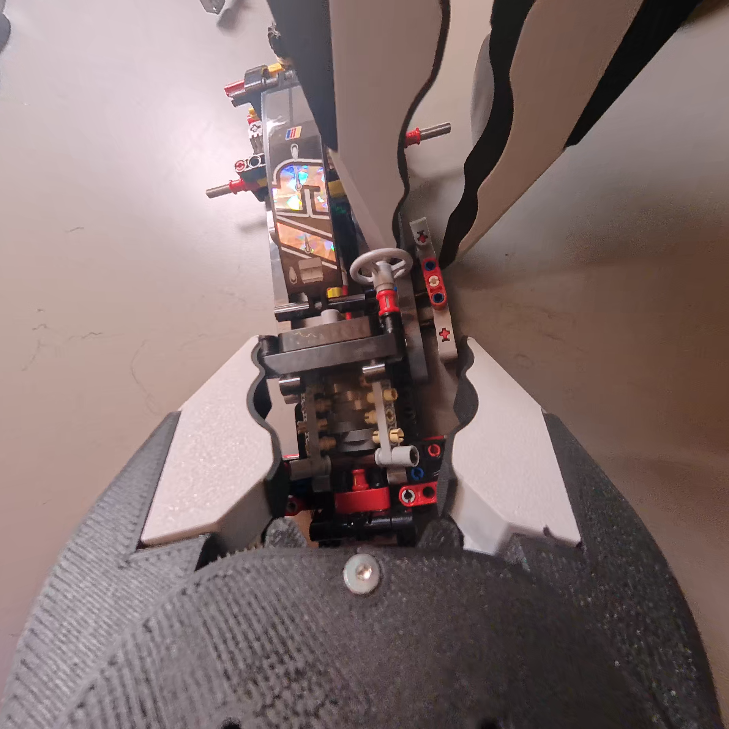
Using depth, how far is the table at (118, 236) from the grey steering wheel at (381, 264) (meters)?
0.197m
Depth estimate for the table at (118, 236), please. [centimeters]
20.2cm
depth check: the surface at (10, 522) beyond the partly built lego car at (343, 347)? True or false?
true
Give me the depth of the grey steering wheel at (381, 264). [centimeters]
11.1cm
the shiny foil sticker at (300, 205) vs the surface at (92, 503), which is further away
the surface at (92, 503)
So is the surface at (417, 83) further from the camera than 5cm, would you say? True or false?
true
